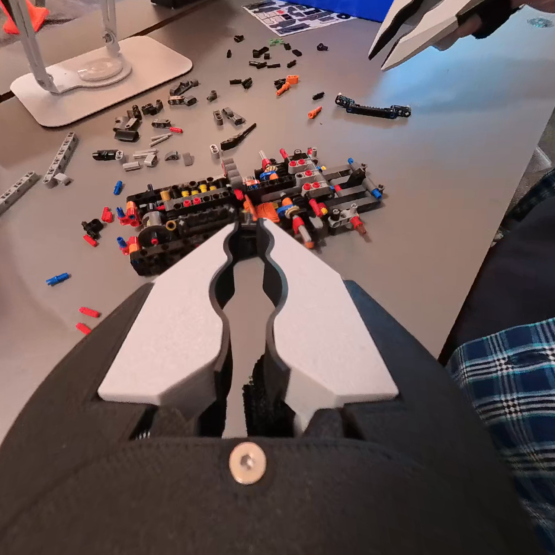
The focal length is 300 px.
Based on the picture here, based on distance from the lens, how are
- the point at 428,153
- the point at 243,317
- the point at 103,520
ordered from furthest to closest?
the point at 428,153 > the point at 243,317 > the point at 103,520

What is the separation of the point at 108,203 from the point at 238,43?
0.363 meters

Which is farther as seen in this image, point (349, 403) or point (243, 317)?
point (243, 317)

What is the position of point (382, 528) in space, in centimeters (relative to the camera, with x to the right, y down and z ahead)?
(1.4, 3.5, 4.7)

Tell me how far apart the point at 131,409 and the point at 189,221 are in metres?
0.183

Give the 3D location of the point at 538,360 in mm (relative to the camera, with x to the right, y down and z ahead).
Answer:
(134, 41, 173)

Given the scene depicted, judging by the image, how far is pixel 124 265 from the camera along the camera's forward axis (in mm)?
239

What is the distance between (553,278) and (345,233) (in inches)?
5.25

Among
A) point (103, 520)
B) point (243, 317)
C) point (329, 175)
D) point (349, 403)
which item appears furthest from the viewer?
point (329, 175)

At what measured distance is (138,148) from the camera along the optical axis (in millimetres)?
316

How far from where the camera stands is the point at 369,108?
344 mm

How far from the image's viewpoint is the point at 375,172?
303mm

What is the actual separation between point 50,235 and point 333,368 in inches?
11.41

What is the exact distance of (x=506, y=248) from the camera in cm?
25.1

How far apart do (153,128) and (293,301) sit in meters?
0.344

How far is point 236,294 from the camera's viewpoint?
9.11 inches

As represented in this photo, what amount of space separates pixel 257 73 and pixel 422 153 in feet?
0.819

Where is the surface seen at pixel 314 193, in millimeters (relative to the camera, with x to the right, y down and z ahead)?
(28, -69, 238)

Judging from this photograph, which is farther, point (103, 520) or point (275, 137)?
point (275, 137)

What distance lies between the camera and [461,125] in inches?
13.51

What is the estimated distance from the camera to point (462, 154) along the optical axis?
12.53 inches

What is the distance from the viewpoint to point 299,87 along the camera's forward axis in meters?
0.380

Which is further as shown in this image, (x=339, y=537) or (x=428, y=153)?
(x=428, y=153)
